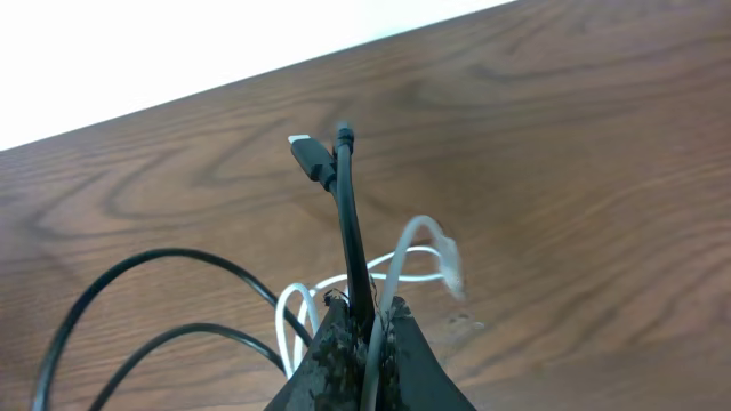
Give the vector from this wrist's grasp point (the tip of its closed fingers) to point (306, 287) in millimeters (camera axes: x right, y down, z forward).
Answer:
(-50, 41, 243)

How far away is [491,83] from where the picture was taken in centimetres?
37.5

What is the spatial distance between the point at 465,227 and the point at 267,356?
21.0 centimetres

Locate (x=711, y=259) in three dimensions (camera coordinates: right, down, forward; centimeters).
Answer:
(28.9, 4.6, 30.4)

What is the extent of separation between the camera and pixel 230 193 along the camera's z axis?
375 millimetres

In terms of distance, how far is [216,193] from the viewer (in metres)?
0.377

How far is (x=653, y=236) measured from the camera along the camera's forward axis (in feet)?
1.030

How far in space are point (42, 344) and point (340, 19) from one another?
42.6 centimetres

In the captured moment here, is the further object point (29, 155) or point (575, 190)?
point (29, 155)

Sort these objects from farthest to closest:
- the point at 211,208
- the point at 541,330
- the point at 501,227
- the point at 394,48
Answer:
the point at 394,48, the point at 211,208, the point at 501,227, the point at 541,330

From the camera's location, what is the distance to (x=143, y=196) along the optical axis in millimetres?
386

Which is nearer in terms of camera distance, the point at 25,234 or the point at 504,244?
the point at 504,244

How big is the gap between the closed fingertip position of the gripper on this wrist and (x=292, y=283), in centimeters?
25.5

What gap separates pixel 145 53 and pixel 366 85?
21.4 centimetres

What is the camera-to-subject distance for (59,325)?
1.167 ft

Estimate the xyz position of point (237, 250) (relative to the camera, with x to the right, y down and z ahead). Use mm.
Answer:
(-120, 45, 356)

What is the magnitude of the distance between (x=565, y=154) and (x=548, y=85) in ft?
0.250

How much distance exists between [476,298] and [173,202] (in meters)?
0.311

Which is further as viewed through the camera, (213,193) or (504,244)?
(213,193)

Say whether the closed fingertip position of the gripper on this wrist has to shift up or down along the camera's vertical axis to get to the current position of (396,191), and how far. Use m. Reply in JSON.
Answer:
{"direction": "up", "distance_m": 0.047}

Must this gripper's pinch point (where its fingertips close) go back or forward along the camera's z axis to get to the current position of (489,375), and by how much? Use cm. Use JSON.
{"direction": "forward", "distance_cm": 20.4}

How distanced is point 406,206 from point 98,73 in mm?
322

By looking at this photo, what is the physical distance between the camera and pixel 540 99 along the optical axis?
363mm

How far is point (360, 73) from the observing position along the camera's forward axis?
0.397 metres

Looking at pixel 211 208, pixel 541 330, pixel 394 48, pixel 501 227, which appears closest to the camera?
pixel 541 330

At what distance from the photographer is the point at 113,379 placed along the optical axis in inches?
13.18

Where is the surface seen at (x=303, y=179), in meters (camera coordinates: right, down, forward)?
(-0.059, -0.024, 0.369)
